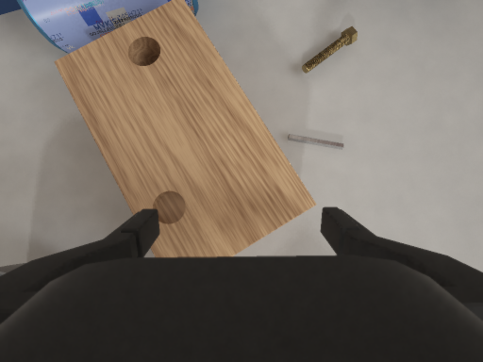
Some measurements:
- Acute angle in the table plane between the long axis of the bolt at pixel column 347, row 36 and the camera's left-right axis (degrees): 38
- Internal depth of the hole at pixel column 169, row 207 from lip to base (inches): 0.3
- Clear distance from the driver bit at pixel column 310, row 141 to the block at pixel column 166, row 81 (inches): 1.0
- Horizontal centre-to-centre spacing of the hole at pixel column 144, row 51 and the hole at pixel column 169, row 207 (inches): 4.2
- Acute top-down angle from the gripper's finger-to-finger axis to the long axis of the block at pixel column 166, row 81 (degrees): 60
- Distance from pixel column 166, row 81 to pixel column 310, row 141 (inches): 4.7
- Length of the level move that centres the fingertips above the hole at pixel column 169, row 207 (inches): 1.7
